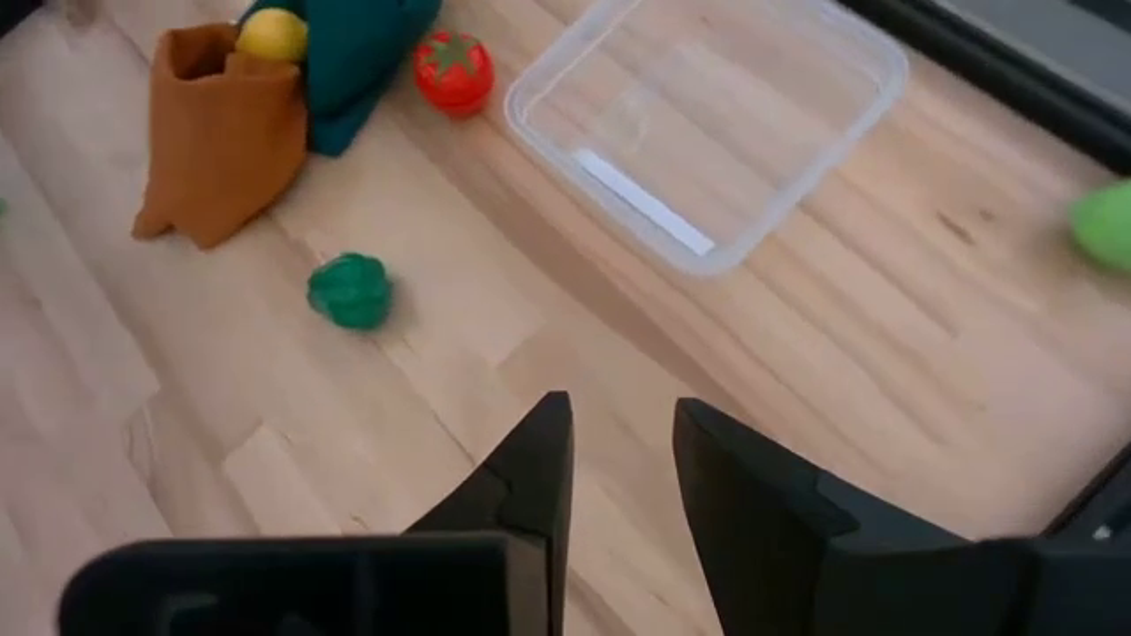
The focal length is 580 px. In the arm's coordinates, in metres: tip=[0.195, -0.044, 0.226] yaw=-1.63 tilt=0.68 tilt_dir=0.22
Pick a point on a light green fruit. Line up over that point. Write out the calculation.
Light green fruit: at (1101, 211)
Going straight down, the gripper lands at: (674, 474)
Offset right in the picture ≈ 0.232 m
Offset up in the picture ≈ 0.132 m
Picture right, in the arm's axes = (cos(yaw), sin(yaw)) = (cos(-1.63), sin(-1.63)) = (-0.059, -0.998)
Picture up, in the arm's axes = (-sin(yaw), cos(yaw)) = (0.998, -0.059)
Move = offset right * picture right + offset up * picture up = 0.232 * (-0.059, -0.998) + 0.132 * (0.998, -0.059) = (0.118, -0.239) m
New position = tip + move = (0.195, -0.044) + (0.118, -0.239) = (0.313, -0.283) m
Distance to move = sqrt(0.118^2 + (-0.239)^2) = 0.267 m
Lined up to begin with (within 0.02 m)? 0.267 >= 0.02, so no
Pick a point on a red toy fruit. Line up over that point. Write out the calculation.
Red toy fruit: at (453, 69)
Going straight down, the gripper lands at: (674, 474)
Offset right in the picture ≈ -0.130 m
Offset up in the picture ≈ 0.261 m
Picture right, in the arm's axes = (cos(yaw), sin(yaw)) = (cos(-1.63), sin(-1.63)) = (-0.059, -0.998)
Picture up, in the arm's axes = (-sin(yaw), cos(yaw)) = (0.998, -0.059)
Move = offset right * picture right + offset up * picture up = -0.130 * (-0.059, -0.998) + 0.261 * (0.998, -0.059) = (0.268, 0.114) m
New position = tip + move = (0.195, -0.044) + (0.268, 0.114) = (0.463, 0.070) m
Distance to move = sqrt(0.268^2 + 0.114^2) = 0.291 m
Lined up to begin with (within 0.02 m)? 0.291 >= 0.02, so no
